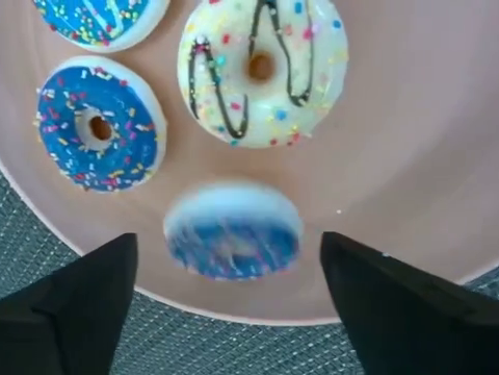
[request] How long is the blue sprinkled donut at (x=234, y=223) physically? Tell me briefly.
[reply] Roughly 5 cm at its longest.
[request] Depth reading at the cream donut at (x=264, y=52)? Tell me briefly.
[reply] Looks like 9 cm.
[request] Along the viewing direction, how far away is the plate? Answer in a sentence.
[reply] I'd say 11 cm.
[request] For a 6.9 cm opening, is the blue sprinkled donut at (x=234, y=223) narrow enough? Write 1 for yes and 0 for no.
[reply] 1
